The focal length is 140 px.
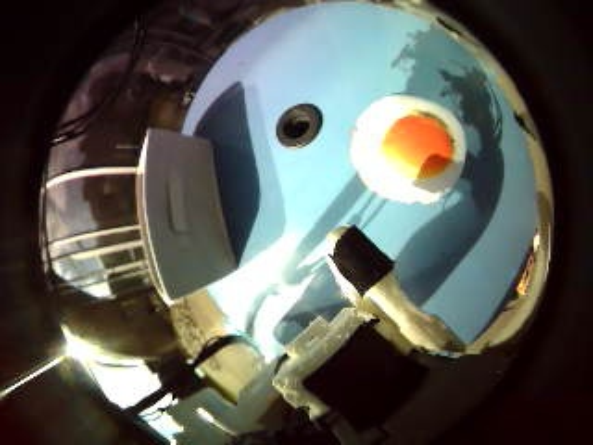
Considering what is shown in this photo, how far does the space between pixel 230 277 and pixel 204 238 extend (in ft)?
0.431

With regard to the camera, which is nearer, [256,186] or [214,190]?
[256,186]

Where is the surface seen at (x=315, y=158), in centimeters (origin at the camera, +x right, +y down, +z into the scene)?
(2.9, -8.1, 17.9)

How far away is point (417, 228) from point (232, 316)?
0.495 m

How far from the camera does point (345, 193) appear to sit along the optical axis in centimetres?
16.8

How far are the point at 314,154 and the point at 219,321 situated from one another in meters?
3.030

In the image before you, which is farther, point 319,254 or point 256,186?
point 256,186

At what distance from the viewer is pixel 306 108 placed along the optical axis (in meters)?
0.166

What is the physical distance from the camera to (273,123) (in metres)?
0.201

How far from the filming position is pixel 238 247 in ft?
0.922

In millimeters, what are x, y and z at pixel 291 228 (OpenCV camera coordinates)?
(-4, 15, 212)

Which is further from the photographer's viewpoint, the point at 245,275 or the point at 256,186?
the point at 245,275

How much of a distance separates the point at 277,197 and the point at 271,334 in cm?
32.9

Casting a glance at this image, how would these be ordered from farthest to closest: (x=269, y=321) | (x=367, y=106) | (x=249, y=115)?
(x=269, y=321), (x=249, y=115), (x=367, y=106)

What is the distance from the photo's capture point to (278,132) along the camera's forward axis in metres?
0.191

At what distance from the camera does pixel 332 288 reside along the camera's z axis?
0.635ft

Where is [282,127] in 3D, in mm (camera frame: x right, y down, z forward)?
(-18, -139, 188)

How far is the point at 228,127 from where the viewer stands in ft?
0.832

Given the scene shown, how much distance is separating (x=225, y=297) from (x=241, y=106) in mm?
490

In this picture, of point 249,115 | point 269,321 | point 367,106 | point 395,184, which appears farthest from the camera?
point 269,321

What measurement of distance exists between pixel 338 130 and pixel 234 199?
0.721ft

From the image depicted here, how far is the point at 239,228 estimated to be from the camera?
27.0 cm

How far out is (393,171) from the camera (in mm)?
93
